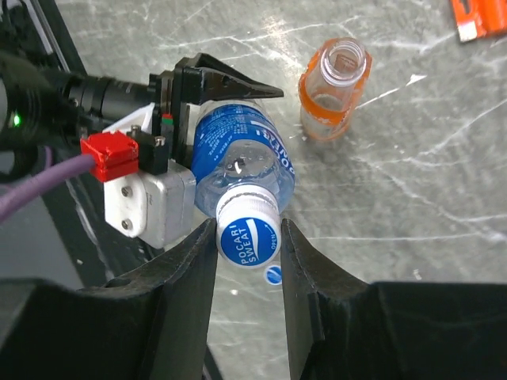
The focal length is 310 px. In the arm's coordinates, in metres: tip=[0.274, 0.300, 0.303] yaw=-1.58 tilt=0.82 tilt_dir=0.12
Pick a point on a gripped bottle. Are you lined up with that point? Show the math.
Gripped bottle: at (248, 237)
Where the gripper would land, going straight down: (248, 226)
Error right in the picture ≈ 0.003 m
Error up in the picture ≈ -0.002 m
Picture right, in the arm's axes = (cos(yaw), sin(yaw)) = (cos(-1.58), sin(-1.58)) = (-0.009, -1.000)
Picture up, in the arm's axes = (-sin(yaw), cos(yaw)) = (1.000, -0.009)
Move = error right × picture right + error up × picture up = 0.003 × (-0.009, -1.000) + (-0.002) × (1.000, -0.009) = (-0.002, -0.003) m
Goal = tip + move = (0.274, 0.300) + (-0.002, -0.003) = (0.272, 0.297) m
Length of the move = √((-0.002)² + (-0.003)²) = 0.004 m
Lined up (within 0.02 m)? 0.004 < 0.02, so yes
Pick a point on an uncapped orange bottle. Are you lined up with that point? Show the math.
Uncapped orange bottle: at (334, 87)
Where the gripper would land, going straight down: (248, 226)
Error right in the picture ≈ 0.047 m
Error up in the picture ≈ 0.086 m
Picture right, in the arm's axes = (cos(yaw), sin(yaw)) = (cos(-1.58), sin(-1.58)) = (-0.009, -1.000)
Picture up, in the arm's axes = (-sin(yaw), cos(yaw)) = (1.000, -0.009)
Move = error right × picture right + error up × picture up = 0.047 × (-0.009, -1.000) + 0.086 × (1.000, -0.009) = (0.086, -0.048) m
Goal = tip + move = (0.274, 0.300) + (0.086, -0.048) = (0.360, 0.252) m
Length of the move = √(0.086² + (-0.048)²) = 0.098 m
Lined up (within 0.02 m)? 0.098 ≥ 0.02, so no
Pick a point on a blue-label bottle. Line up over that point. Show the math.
Blue-label bottle: at (238, 142)
Where the gripper would land, going straight down: (248, 226)
Error right in the picture ≈ -0.014 m
Error up in the picture ≈ 0.044 m
Picture right, in the arm's axes = (cos(yaw), sin(yaw)) = (cos(-1.58), sin(-1.58)) = (-0.009, -1.000)
Picture up, in the arm's axes = (-sin(yaw), cos(yaw)) = (1.000, -0.009)
Move = error right × picture right + error up × picture up = -0.014 × (-0.009, -1.000) + 0.044 × (1.000, -0.009) = (0.044, 0.014) m
Goal = tip + move = (0.274, 0.300) + (0.044, 0.014) = (0.318, 0.314) m
Length of the move = √(0.044² + 0.014²) = 0.046 m
Lined up already (within 0.02 m)? 0.046 ≥ 0.02, so no
